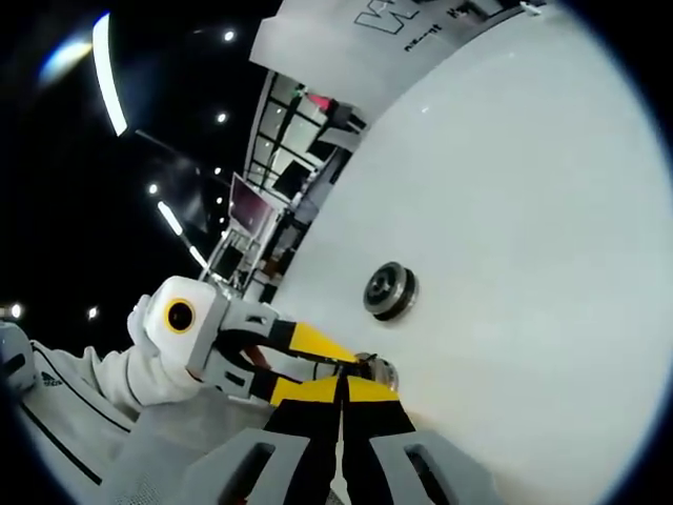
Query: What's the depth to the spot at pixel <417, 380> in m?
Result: 0.110 meters.
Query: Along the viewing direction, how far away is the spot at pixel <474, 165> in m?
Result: 0.157 meters.
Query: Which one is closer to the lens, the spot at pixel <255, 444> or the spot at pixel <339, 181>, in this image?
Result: The spot at pixel <255, 444>.
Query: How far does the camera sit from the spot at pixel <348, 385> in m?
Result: 0.088 meters.
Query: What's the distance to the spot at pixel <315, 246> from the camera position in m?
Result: 0.506 meters.
